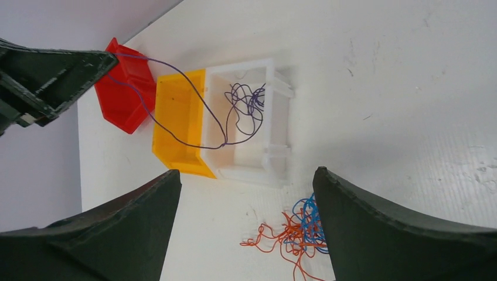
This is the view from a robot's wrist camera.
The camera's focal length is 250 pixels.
- the yellow bin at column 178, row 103 side relative to gripper (left/right): Left.
- the yellow bin forward separation from the gripper tips along the tool axis: 30 cm.
